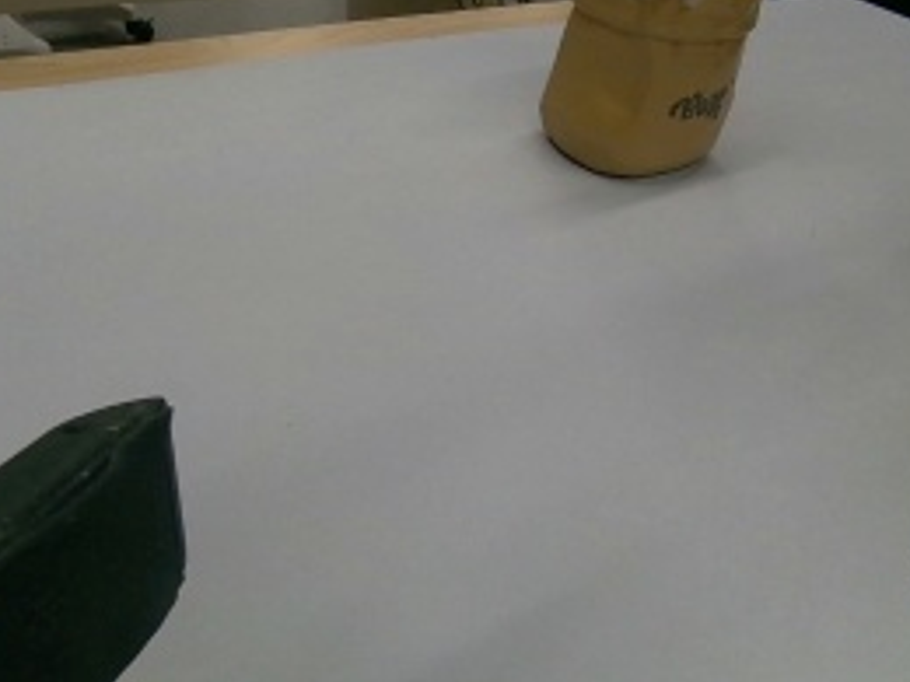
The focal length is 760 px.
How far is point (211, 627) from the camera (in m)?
0.160
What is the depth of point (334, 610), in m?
0.166
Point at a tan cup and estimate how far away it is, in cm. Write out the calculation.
Position in the image: (635, 103)
Edges: (565, 37), (733, 86)
Span in pixels = √((733 − 565)² + (86 − 37)²) = 175 px
Physical span ≈ 7.4 cm
Distance from the camera = focal length × physical span ÷ span in pixels = 760 × 7.4 ÷ 175 = 32.1 cm
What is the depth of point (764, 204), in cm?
33.2
